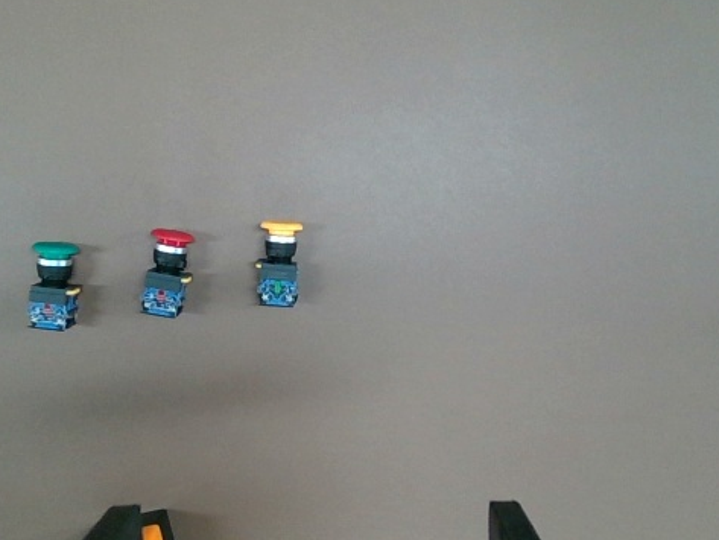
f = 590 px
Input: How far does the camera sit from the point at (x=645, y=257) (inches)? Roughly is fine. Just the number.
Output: 23
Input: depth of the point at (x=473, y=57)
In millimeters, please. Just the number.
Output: 561
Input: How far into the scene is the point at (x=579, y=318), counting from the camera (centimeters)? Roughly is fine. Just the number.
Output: 59
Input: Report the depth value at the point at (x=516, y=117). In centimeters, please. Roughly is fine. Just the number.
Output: 57
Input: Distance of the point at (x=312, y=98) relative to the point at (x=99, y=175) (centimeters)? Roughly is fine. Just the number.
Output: 21
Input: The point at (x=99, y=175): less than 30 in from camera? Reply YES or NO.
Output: YES
